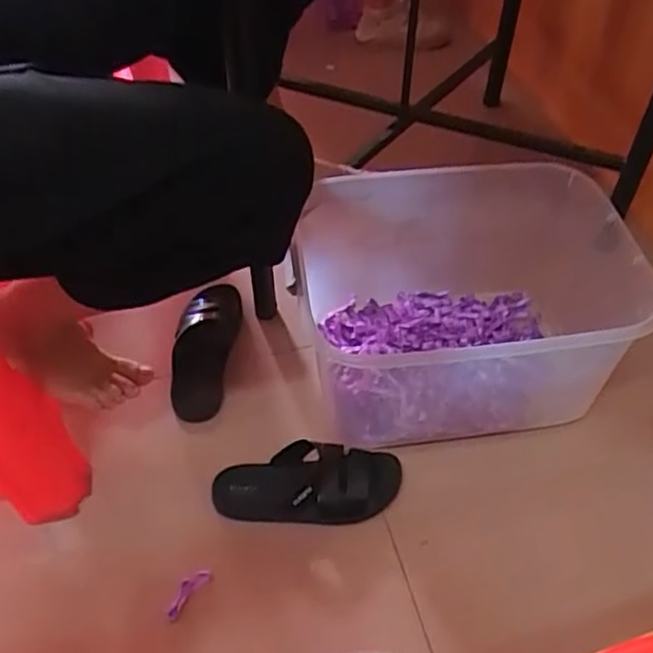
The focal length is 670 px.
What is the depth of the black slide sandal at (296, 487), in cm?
92.3
